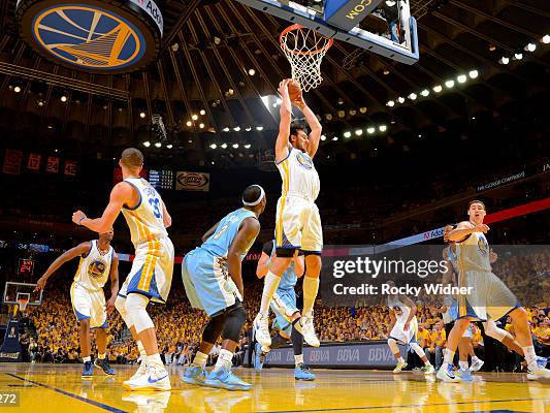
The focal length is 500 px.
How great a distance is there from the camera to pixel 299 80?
10741 millimetres

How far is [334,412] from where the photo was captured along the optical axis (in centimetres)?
254

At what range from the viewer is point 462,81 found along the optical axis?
740 inches

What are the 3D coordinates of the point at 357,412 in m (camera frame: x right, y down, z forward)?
(0.42, 1.05, 2.56)

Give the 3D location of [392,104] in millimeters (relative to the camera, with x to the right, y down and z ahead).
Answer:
(4918, -4252, 21003)

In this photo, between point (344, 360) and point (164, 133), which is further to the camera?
point (164, 133)

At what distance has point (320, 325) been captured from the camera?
20.7 m

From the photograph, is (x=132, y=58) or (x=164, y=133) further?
(x=164, y=133)

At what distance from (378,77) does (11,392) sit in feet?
59.4

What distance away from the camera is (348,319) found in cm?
2010

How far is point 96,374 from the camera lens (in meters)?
7.46

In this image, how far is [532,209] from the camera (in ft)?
66.7

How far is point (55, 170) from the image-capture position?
92.7ft

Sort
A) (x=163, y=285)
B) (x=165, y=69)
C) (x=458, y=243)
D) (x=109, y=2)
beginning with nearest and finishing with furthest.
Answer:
1. (x=163, y=285)
2. (x=458, y=243)
3. (x=109, y=2)
4. (x=165, y=69)

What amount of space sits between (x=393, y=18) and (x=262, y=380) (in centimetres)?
603

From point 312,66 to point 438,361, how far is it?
7632 mm

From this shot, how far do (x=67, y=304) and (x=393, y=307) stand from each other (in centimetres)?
2194

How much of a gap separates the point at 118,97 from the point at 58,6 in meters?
9.93

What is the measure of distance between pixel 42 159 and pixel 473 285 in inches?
1061

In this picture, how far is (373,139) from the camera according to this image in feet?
82.0

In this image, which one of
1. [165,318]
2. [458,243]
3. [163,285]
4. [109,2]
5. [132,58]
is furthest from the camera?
[165,318]

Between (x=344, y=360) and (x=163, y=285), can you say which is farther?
(x=344, y=360)

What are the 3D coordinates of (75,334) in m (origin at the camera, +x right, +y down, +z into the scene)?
(-9.14, 5.85, 22.73)
